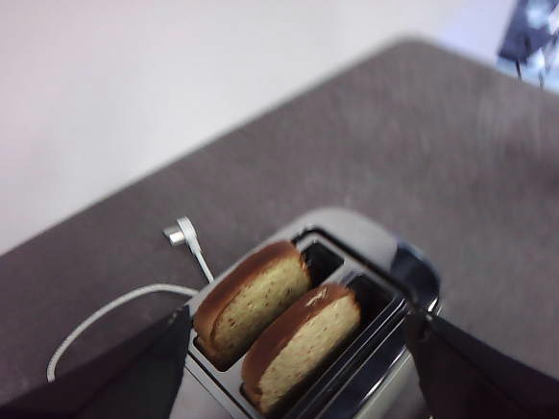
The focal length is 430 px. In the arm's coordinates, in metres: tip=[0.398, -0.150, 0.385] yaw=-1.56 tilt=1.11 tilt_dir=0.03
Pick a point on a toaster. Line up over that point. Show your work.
Toaster: pixel (311, 383)
Where the gripper would land: below the image
Gap right in the image ≈ 0.001 m
Gap up in the image ≈ 0.059 m
Image right, in the arm's axes = (cos(yaw), sin(yaw)) = (cos(-1.56), sin(-1.56)) = (0.011, -1.000)
Image up, in the arm's axes = (-sin(yaw), cos(yaw)) = (1.000, 0.011)
Move = gap right × image right + gap up × image up = 0.001 × (0.011, -1.000) + 0.059 × (1.000, 0.011) = (0.059, 0.000) m
Target = tip + move = (0.398, -0.150) + (0.059, 0.000) = (0.457, -0.150) m
Distance to move = √(0.059² + 0.000²) = 0.059 m
Lined up before the move (within 0.02 m)? 0.059 ≥ 0.02, so no
